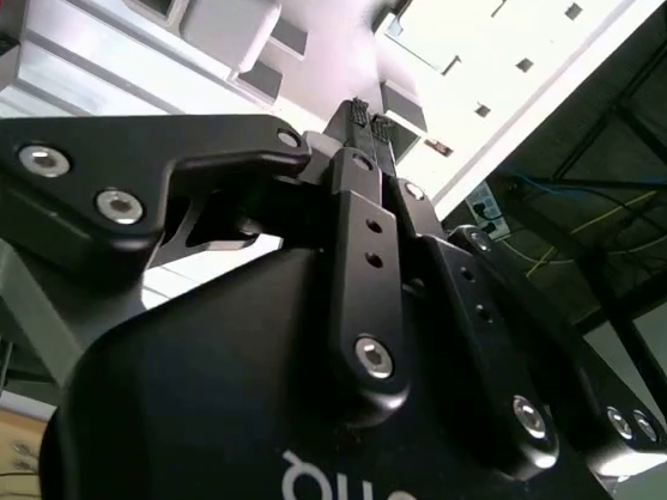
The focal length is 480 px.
Which is closer: the spot at [455, 193], the spot at [181, 319]? Answer: the spot at [181, 319]
i need the depth for the spot at [262, 105]
Report lengths in mm. Answer: approx. 336mm
From this vantage point, how far off is the spot at [495, 128], in mm? Answer: approx. 351mm
how far between the spot at [533, 427] and the spot at [321, 38]
Report lengths in mm. Answer: approx. 282mm
Please give distance of the spot at [262, 105] from the spot at [181, 319]. Report lengths in mm. Answer: approx. 292mm
What's the camera depth reading for the spot at [283, 278], in mm? Answer: approx. 86mm
